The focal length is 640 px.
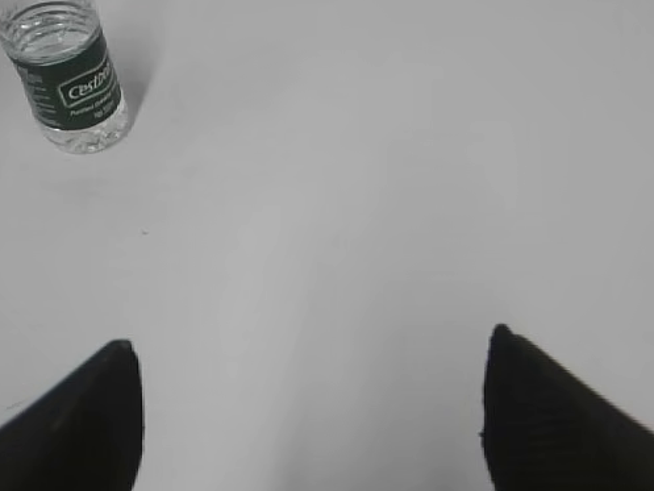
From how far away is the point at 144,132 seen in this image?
0.441 m

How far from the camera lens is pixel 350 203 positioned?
40.9 centimetres

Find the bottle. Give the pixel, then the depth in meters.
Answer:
[65, 63], 0.367 meters

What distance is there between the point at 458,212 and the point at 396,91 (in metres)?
0.115

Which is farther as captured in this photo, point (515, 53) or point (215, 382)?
point (515, 53)

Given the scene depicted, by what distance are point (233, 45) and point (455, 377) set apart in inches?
11.92

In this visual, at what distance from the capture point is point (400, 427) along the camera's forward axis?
329mm

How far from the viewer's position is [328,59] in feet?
1.598

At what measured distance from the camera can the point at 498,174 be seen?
16.74 inches

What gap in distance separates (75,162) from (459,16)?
314mm

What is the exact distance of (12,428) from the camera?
87mm

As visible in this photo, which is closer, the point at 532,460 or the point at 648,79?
the point at 532,460

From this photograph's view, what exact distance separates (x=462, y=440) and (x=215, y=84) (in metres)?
0.298

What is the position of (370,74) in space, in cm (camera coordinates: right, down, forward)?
(3.2, -12.7, 47.8)

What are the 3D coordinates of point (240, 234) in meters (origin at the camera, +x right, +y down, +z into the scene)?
(-0.053, -0.006, 0.394)

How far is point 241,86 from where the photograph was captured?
469 millimetres

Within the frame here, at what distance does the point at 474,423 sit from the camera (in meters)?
0.331

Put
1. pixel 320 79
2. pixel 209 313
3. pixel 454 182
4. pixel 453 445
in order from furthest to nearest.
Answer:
1. pixel 320 79
2. pixel 454 182
3. pixel 209 313
4. pixel 453 445
